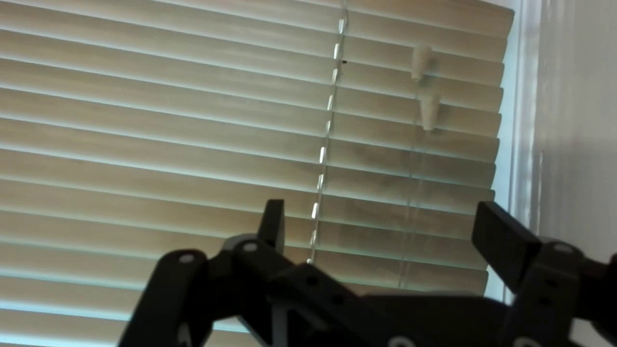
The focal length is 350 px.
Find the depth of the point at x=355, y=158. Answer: approx. 9.6 inches
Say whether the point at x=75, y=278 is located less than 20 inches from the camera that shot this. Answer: yes
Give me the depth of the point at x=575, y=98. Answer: approx. 9.6 inches
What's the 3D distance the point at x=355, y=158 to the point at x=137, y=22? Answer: approx. 6.8 inches
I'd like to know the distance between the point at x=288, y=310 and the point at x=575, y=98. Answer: approx. 10.1 inches
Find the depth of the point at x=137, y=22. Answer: approx. 9.3 inches
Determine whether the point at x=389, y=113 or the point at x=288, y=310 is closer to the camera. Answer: the point at x=288, y=310
